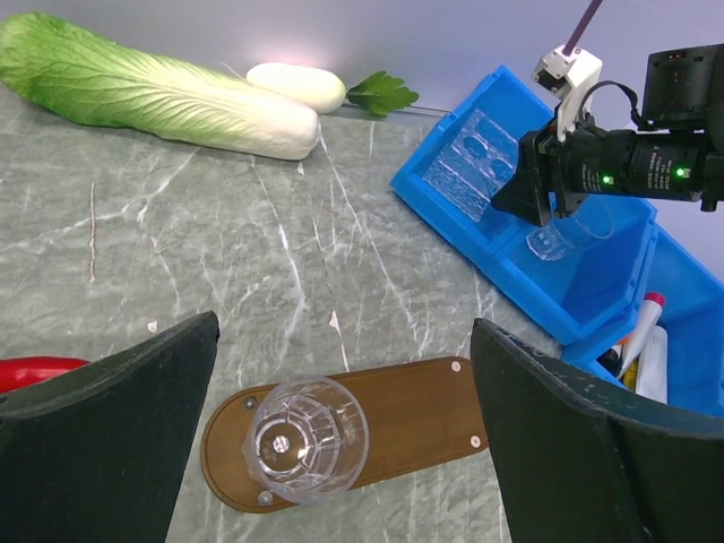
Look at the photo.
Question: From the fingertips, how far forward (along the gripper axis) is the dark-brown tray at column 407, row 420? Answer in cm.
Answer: 8.4 cm from the fingertips.

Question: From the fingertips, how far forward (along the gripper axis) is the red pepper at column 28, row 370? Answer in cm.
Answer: 3.3 cm from the fingertips.

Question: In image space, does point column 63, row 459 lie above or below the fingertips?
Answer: In the photo, point column 63, row 459 is below the fingertips.

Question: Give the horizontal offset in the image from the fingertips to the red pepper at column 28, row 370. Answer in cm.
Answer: Looks like 18.4 cm left.

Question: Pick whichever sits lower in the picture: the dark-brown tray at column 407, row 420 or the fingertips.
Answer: In the picture, the dark-brown tray at column 407, row 420 appears lower than the fingertips.

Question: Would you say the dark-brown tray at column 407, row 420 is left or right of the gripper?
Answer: My answer: right.

